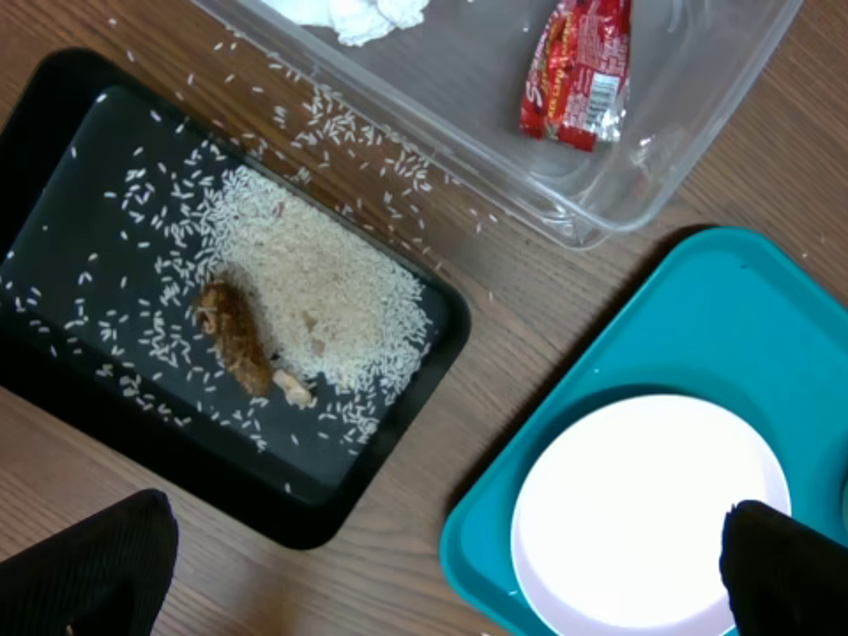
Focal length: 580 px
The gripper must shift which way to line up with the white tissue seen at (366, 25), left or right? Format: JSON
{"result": "left"}
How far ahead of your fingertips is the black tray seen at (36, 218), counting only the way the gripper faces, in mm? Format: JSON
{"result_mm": 264}
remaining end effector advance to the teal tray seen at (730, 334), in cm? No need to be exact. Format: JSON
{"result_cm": 27}
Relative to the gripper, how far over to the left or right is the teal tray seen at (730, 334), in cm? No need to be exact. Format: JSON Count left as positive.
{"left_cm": -18}
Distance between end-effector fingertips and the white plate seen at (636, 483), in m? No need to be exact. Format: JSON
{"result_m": 0.33}
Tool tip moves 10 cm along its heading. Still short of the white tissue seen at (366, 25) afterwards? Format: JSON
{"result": true}
